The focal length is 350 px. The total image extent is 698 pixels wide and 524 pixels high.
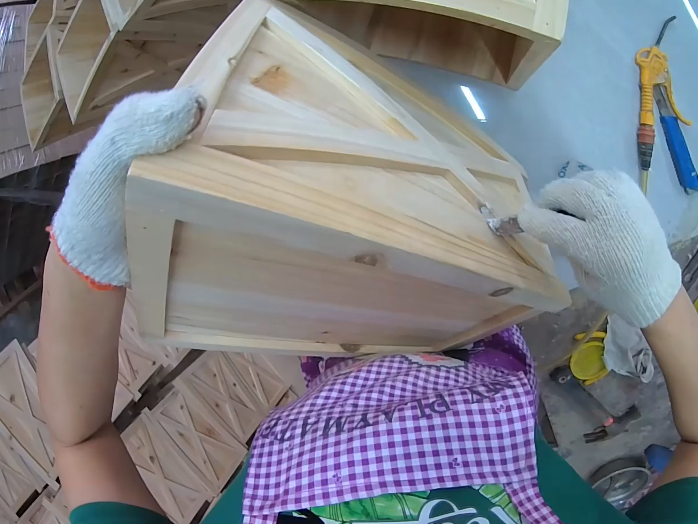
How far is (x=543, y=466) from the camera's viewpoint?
0.658 feet

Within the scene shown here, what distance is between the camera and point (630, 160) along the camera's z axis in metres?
0.361

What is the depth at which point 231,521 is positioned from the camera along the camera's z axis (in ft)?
0.580

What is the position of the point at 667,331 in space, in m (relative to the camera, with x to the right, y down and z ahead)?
(0.249, 0.052, 0.188)

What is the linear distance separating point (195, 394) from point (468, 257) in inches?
48.07

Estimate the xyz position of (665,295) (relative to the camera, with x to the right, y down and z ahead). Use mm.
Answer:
(239, 21, 185)

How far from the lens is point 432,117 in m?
0.321

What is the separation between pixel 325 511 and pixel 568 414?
607mm

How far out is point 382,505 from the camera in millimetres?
177

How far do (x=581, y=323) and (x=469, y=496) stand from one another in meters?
0.440

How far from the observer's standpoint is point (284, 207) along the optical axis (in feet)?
0.502

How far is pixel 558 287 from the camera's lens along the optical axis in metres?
0.298

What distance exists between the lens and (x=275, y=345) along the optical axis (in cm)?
33.9

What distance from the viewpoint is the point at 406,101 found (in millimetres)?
303

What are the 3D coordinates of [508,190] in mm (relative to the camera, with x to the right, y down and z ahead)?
(167, -78, 339)

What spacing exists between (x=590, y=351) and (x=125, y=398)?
4.139 feet
